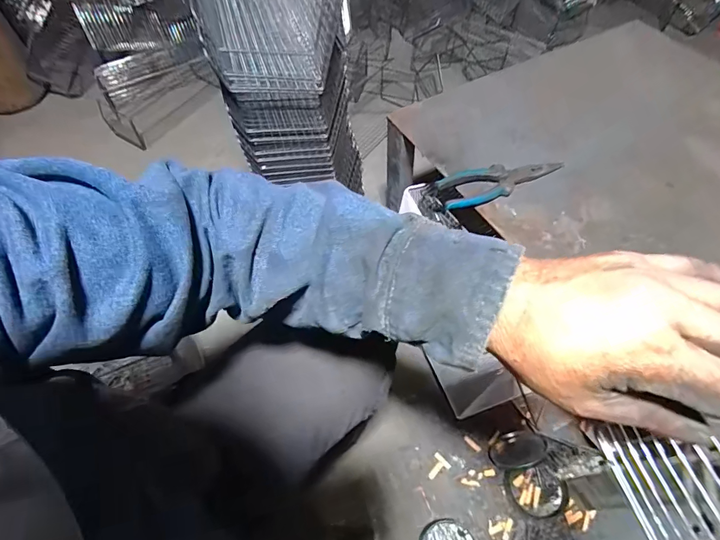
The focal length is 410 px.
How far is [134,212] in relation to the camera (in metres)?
0.220

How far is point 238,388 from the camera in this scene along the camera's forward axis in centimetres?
38.1

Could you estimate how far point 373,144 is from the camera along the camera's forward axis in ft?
3.992

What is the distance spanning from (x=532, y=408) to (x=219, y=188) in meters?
0.767

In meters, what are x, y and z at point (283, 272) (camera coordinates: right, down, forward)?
(-0.046, 0.002, 0.251)

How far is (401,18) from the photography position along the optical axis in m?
1.479

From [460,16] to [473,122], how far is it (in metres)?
1.024

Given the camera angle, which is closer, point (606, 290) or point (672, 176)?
point (606, 290)

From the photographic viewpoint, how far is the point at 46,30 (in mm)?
1326

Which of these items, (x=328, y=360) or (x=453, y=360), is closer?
(x=453, y=360)

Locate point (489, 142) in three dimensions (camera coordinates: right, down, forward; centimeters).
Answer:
(20.9, -20.5, 66.6)

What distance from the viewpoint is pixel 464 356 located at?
0.722 feet

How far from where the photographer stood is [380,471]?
74.1 cm

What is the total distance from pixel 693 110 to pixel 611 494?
1.906ft

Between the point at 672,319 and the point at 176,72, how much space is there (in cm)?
145.9

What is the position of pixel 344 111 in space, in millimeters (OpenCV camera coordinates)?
(-23, -236, 617)

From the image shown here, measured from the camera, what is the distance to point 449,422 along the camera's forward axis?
0.782 m

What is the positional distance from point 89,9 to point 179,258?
1280 millimetres

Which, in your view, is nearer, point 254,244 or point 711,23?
point 254,244

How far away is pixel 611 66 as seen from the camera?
2.171 ft

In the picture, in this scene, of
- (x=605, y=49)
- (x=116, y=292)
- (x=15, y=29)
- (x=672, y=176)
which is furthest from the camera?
(x=15, y=29)

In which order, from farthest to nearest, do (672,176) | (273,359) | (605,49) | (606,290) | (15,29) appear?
(15,29), (605,49), (672,176), (273,359), (606,290)

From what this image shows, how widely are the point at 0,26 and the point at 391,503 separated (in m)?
1.594
